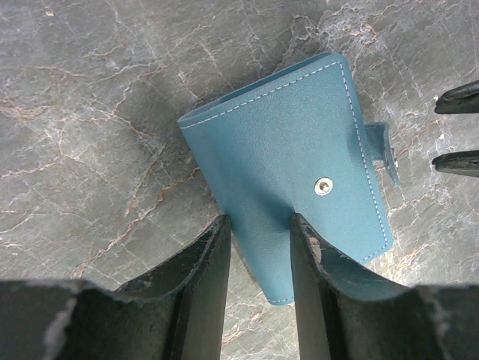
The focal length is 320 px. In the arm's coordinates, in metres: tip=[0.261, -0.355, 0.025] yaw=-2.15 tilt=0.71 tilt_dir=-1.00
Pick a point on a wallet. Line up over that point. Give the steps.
Wallet: at (285, 148)
Spot straight below the gripper: (259, 221)
Offset right in the picture ~ 0.009 m
Offset up in the picture ~ 0.034 m
Picture right, in the arm's axes = (cos(yaw), sin(yaw)) = (cos(-2.15), sin(-2.15)) = (-0.547, -0.837)
Picture up, in the arm's axes = (-sin(yaw), cos(yaw)) = (0.837, -0.547)
Move = offset right * picture right + offset up * picture up = 0.009 * (-0.547, -0.837) + 0.034 * (0.837, -0.547) = (0.024, -0.026) m
Goal = tip + move = (0.261, -0.355) + (0.024, -0.026) = (0.285, -0.381) m
Length of the move = sqrt(0.024**2 + (-0.026)**2) = 0.035 m
Lined up already (within 0.02 m)? 0.035 >= 0.02, so no
